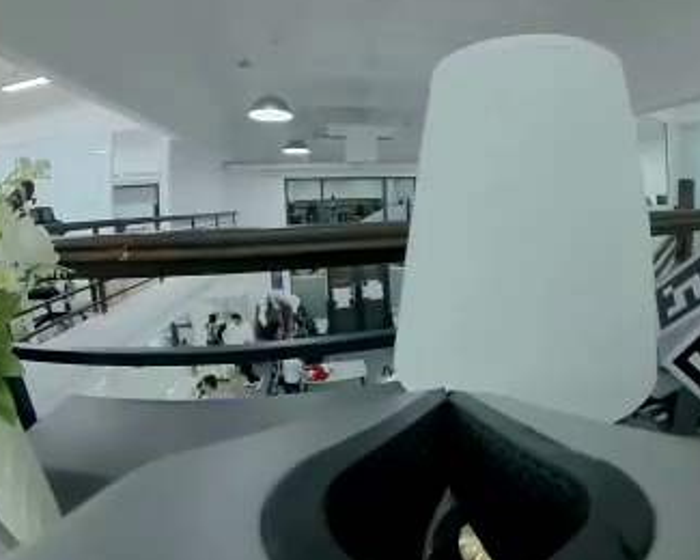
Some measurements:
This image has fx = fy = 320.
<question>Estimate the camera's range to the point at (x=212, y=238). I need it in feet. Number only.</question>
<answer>1.9</answer>
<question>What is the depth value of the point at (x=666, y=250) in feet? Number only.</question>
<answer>7.5</answer>
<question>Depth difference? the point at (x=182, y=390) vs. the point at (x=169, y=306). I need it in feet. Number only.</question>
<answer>2.2</answer>
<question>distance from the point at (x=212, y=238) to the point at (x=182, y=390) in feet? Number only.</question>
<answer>17.0</answer>
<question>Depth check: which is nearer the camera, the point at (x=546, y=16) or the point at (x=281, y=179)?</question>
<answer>point at (x=546, y=16)</answer>
